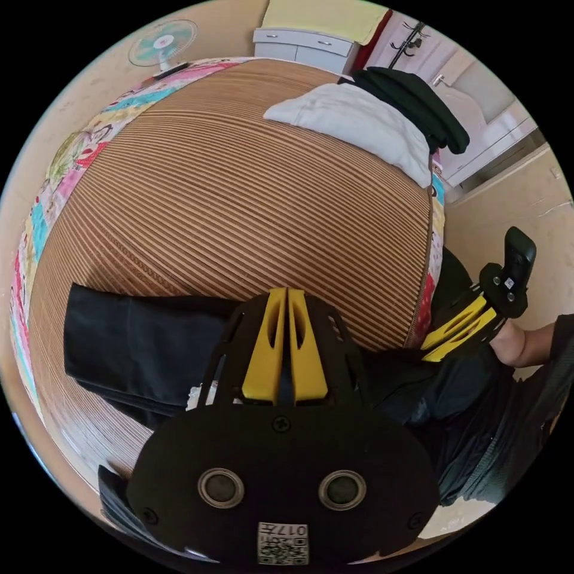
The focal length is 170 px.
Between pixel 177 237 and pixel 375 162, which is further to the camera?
pixel 375 162

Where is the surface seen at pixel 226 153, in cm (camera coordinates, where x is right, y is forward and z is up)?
(-10.5, 20.8, 22.9)

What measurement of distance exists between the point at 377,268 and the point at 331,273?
7.2 centimetres

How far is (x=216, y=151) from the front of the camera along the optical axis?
0.206 meters

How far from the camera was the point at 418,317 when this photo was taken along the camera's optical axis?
0.708ft

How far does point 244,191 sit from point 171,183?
12.5cm

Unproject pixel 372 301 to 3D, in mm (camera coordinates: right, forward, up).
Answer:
(108, 209, -10)

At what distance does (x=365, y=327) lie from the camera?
0.666ft

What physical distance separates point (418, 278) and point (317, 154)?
0.881 ft

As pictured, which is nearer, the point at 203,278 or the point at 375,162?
the point at 203,278

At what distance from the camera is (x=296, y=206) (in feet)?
0.695

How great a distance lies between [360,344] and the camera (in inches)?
7.87

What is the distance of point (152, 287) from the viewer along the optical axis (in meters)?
0.175

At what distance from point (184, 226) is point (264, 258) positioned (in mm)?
119

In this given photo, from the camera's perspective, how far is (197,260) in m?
0.187

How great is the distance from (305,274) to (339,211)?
0.360 ft

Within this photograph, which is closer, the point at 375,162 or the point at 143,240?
the point at 143,240

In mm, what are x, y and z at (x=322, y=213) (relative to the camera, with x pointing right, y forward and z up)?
(44, 216, 111)

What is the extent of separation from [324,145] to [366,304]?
291 millimetres

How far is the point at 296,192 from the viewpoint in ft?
0.701

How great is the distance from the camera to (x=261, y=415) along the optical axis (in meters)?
0.048
